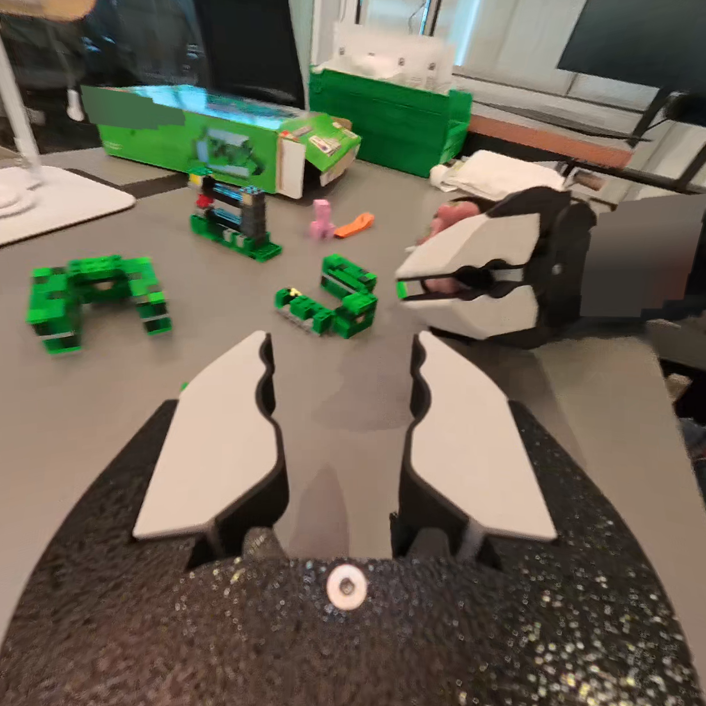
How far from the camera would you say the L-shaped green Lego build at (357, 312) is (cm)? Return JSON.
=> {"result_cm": 25.2}
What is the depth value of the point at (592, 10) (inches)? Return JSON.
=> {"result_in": 78.0}
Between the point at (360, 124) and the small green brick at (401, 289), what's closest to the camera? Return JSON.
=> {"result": "small green brick at (401, 289)"}
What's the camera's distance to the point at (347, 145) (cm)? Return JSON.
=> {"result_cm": 52.1}
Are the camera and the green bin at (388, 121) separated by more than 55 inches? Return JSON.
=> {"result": false}
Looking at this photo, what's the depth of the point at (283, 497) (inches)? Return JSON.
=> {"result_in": 2.9}
